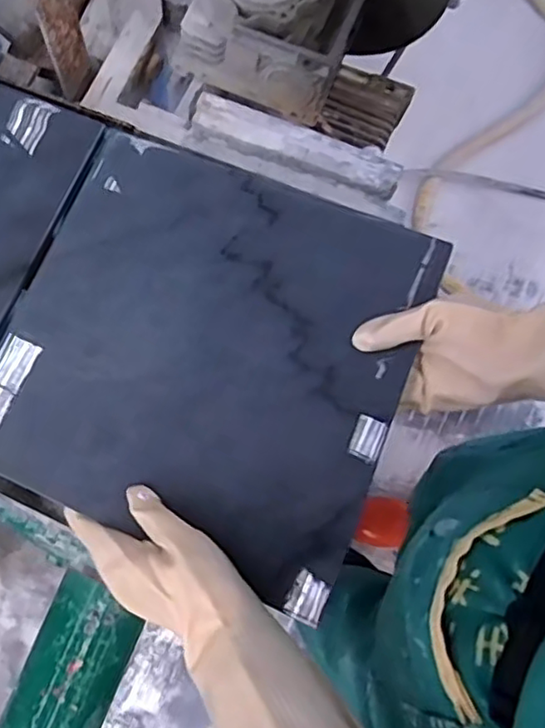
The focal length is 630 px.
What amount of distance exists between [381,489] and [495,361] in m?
0.86

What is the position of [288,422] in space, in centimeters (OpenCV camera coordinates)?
(0.7, 4.1, 47.7)

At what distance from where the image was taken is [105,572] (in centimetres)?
43.5

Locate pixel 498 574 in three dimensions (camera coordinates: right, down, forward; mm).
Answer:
(117, 111, 373)

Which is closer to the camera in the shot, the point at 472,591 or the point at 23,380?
the point at 472,591

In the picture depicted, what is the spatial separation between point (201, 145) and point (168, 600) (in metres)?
0.41

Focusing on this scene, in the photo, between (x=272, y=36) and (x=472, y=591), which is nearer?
(x=472, y=591)

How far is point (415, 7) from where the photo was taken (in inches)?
22.47

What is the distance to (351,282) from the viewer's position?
508mm

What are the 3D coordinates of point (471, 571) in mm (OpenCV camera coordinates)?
(105, 112, 379)

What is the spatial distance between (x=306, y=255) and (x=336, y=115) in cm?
21.6

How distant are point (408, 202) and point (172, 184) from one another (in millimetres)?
1030

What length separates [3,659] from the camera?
1144 mm

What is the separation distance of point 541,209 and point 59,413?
1309 mm

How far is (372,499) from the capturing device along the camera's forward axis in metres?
1.28

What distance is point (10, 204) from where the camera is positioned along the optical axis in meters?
0.51

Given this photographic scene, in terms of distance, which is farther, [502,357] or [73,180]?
[73,180]

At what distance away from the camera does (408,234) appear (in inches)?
20.30

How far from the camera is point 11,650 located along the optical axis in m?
1.15

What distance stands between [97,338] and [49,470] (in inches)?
4.30

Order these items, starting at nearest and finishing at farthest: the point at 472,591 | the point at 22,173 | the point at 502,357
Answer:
the point at 472,591
the point at 502,357
the point at 22,173

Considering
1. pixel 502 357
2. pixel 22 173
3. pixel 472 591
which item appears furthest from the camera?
pixel 22 173

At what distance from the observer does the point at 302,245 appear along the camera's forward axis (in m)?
0.51
